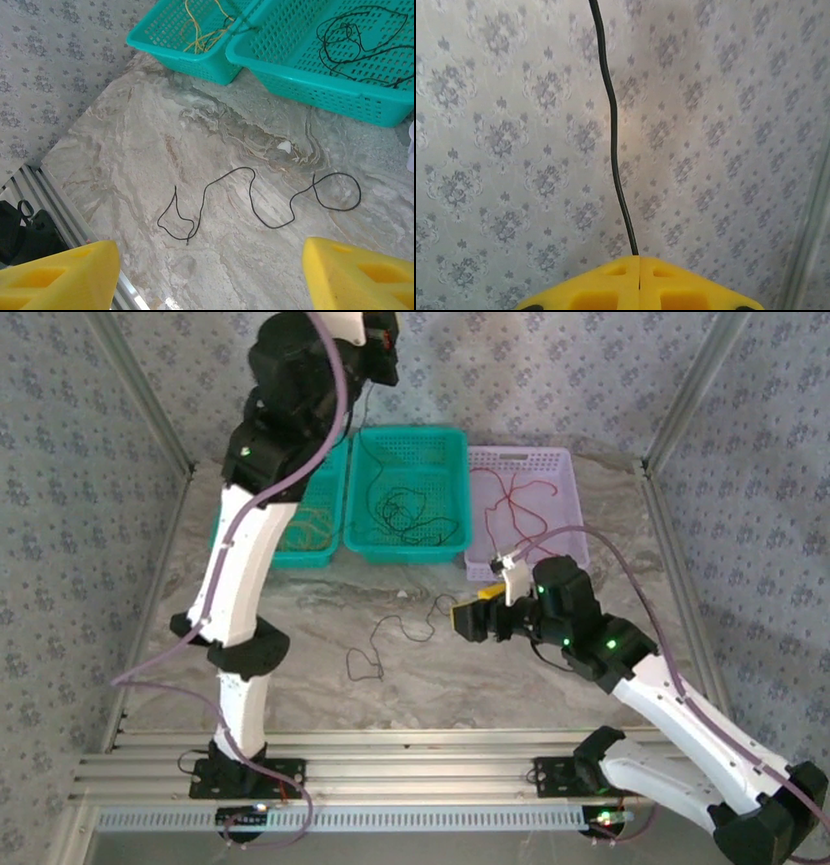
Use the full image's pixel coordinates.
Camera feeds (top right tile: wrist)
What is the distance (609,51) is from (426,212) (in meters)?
0.320

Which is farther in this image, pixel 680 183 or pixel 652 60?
pixel 680 183

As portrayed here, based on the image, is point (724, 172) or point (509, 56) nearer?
point (509, 56)

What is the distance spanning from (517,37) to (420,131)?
161 mm

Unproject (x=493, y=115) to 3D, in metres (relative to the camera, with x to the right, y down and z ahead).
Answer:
(-0.164, -0.050, 0.398)

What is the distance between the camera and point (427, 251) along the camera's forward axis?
1.365 feet

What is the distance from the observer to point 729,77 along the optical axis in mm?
521

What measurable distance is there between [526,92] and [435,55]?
4.10 inches

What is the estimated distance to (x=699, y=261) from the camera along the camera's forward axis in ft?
2.056

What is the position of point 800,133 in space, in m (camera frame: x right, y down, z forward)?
(0.370, -0.046, 0.630)

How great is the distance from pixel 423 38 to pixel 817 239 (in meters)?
0.839

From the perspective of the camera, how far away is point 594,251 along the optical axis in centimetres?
52.0

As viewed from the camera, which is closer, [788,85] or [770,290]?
[788,85]

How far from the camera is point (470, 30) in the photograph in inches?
14.26

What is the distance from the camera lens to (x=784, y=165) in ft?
2.100

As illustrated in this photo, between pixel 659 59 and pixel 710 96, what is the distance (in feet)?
0.379

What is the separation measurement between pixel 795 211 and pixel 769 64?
36.5 centimetres

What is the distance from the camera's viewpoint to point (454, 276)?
441 millimetres

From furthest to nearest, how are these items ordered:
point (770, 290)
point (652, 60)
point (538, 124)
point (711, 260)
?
point (770, 290) → point (711, 260) → point (652, 60) → point (538, 124)

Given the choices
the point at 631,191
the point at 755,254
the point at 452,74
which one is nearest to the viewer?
the point at 452,74

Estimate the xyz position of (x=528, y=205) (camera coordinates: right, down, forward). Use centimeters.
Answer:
(-13.6, 7.3, 45.1)

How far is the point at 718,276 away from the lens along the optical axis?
0.669 m

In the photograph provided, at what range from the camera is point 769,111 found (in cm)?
58.0
